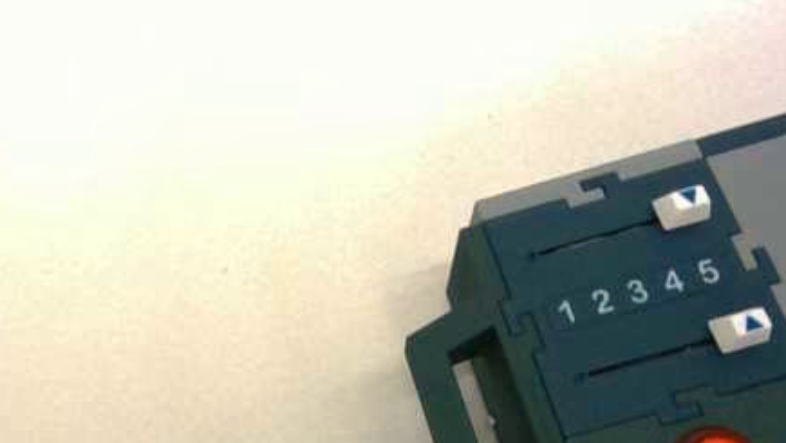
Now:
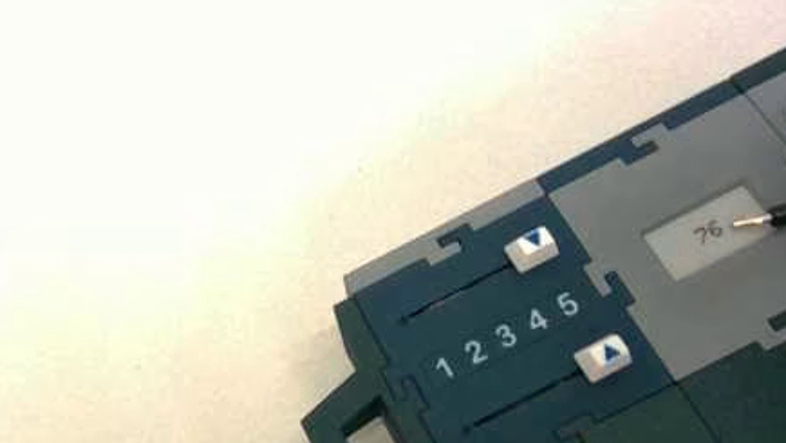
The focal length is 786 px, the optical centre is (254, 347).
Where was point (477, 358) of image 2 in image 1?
[603, 308]
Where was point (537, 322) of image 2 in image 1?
[673, 283]
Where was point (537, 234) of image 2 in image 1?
[693, 191]
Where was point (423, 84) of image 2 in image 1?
[570, 43]
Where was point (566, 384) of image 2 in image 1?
[693, 350]
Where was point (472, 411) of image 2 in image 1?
[589, 360]
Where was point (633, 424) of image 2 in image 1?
[758, 403]
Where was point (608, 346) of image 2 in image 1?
[750, 317]
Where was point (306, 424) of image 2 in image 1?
[408, 344]
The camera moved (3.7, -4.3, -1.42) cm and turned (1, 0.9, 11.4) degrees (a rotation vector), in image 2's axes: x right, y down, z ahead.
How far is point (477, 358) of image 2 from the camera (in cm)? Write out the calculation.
Same point in image 1: (603, 308)
Lens distortion: small
Corrected for the turn = (603, 308) rotated by (-1, -0.9, -11.4) degrees = (575, 255)
Shift in y = 255 - 358 = -103 px
Pixels from centre = 255 - 347 = -92 px
Depth = (focal length × move down - pixels from centre × move ahead) / shift = (786 × (-4.3) - (-92) × (-1.42)) / (-103) = (-3379.8 - 130.64) / (-103) = -3510.44 / (-103) = 34.1 cm
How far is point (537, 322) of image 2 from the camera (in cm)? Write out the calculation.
Same point in image 1: (673, 283)
Lens distortion: small
Corrected for the turn = (673, 283) rotated by (-1, -0.9, -11.4) degrees = (637, 218)
Shift in y = 218 - 322 = -104 px
Pixels from centre = 218 - 347 = -129 px
Depth = (focal length × move down - pixels from centre × move ahead) / shift = (786 × (-4.3) - (-129) × (-1.42)) / (-104) = (-3379.8 - 183.18) / (-104) = -3562.98 / (-104) = 34.3 cm
